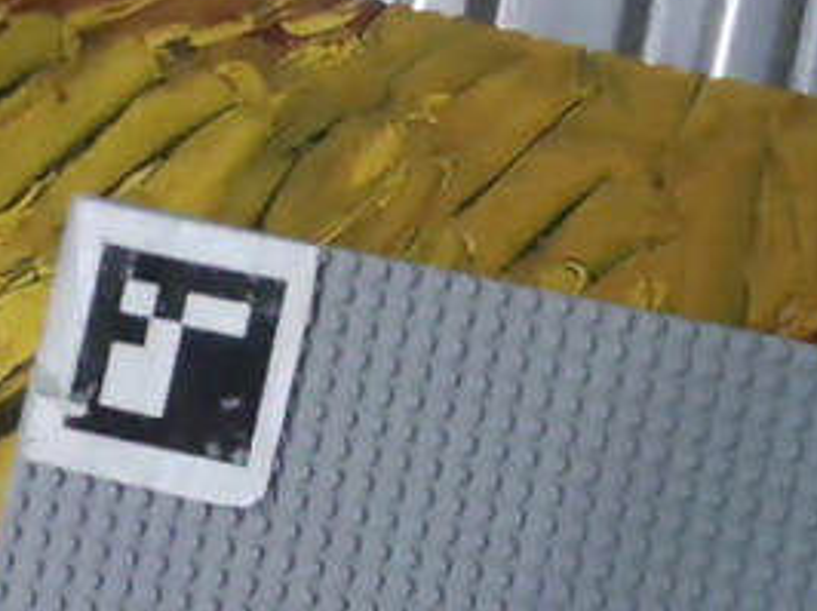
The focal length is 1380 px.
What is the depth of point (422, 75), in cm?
36.4
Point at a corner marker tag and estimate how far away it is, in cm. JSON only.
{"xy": [179, 308], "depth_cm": 36.1}
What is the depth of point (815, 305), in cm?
35.4
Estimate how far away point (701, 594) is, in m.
0.349
